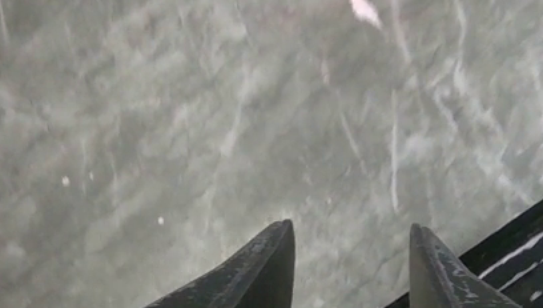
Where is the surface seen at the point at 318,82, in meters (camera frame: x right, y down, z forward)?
(0.021, -0.031, 0.253)

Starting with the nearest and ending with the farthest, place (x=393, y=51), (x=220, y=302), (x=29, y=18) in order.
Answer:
1. (x=220, y=302)
2. (x=393, y=51)
3. (x=29, y=18)

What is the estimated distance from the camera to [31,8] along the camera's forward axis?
27.9 centimetres

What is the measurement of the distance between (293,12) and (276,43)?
16mm

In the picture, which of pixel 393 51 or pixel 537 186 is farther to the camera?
pixel 393 51

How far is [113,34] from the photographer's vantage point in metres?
0.271

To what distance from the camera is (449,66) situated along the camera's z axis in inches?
9.65

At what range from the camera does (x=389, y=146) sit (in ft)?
0.795

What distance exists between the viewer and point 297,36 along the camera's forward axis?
0.847 ft

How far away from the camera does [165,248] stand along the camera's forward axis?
0.815ft

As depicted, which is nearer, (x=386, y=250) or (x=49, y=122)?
(x=386, y=250)

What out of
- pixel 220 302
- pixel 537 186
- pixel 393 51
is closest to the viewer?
pixel 220 302

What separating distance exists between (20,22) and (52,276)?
0.114 m

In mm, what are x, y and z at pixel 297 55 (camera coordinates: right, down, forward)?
(12, -43, 256)

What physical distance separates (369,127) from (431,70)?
3.8 centimetres

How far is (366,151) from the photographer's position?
24.3cm

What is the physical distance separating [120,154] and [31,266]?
0.190ft

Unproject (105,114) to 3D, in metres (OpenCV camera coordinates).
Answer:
(-0.070, -0.017, 0.264)

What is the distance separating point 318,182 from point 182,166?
5.8 centimetres

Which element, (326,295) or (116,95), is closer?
(326,295)

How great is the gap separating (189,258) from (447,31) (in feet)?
0.486

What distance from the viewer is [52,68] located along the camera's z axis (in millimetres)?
272

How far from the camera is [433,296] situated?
0.099m
